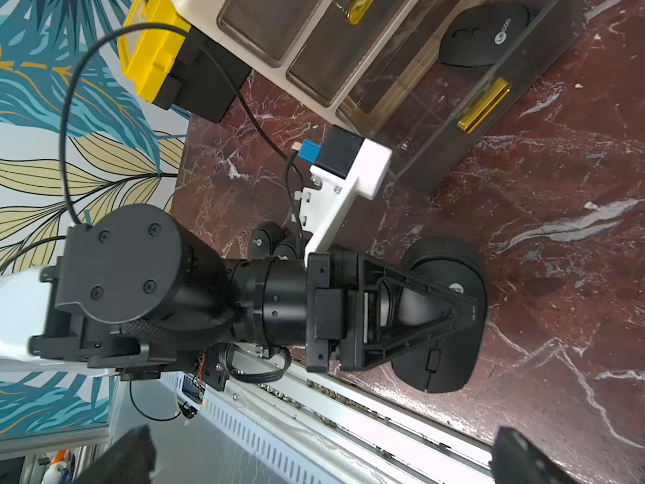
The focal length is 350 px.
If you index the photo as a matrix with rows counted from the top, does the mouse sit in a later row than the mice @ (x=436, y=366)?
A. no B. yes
A. no
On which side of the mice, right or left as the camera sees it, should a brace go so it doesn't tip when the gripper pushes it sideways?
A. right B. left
A. right
